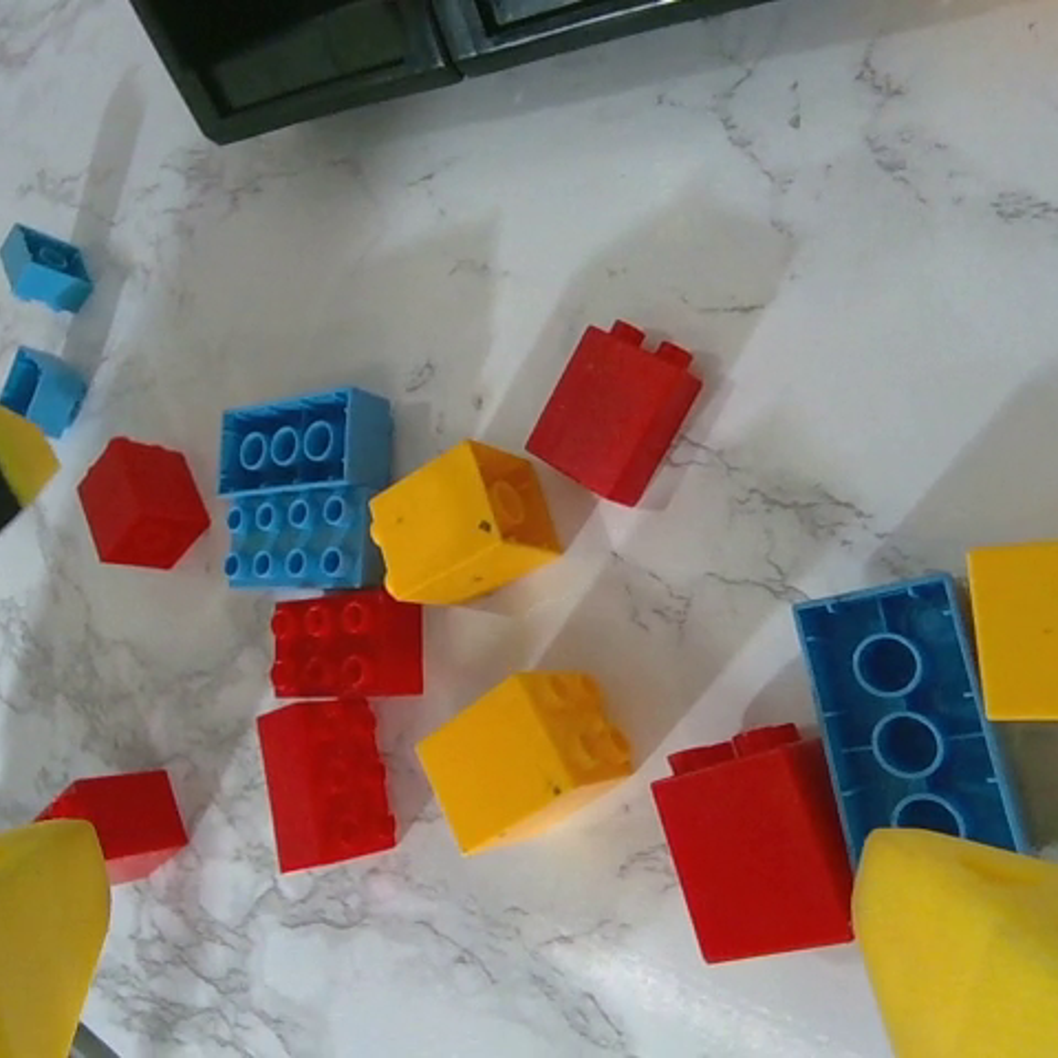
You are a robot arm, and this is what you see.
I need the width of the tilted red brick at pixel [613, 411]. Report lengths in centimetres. 3.5 cm
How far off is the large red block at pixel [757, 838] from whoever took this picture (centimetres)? 17.6 cm
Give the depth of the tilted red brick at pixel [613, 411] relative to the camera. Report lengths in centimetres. 22.6 cm
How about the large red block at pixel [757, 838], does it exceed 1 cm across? yes
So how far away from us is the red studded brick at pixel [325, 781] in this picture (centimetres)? 25.4 cm
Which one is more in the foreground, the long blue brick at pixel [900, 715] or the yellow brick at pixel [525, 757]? the long blue brick
